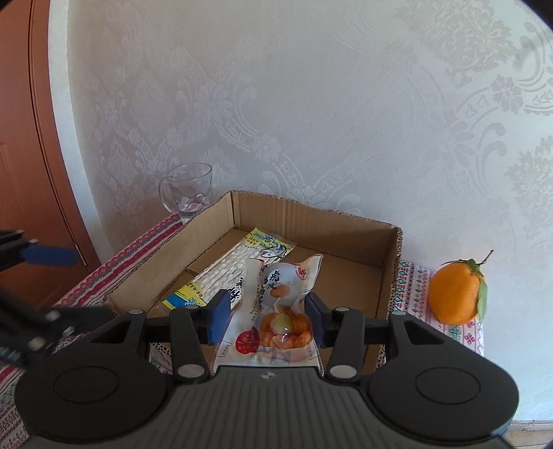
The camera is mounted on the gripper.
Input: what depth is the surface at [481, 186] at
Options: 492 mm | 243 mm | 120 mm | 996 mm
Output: 243 mm
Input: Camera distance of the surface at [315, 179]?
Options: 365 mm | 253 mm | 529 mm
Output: 365 mm
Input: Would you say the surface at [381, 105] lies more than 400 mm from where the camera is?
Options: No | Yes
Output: No
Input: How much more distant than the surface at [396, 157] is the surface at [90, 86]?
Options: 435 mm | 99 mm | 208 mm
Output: 208 mm
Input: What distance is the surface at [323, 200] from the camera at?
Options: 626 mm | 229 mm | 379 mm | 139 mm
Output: 379 mm
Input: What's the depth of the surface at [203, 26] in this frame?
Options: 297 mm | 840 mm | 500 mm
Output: 297 mm
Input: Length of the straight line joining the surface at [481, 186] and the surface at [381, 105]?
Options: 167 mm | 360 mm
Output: 167 mm
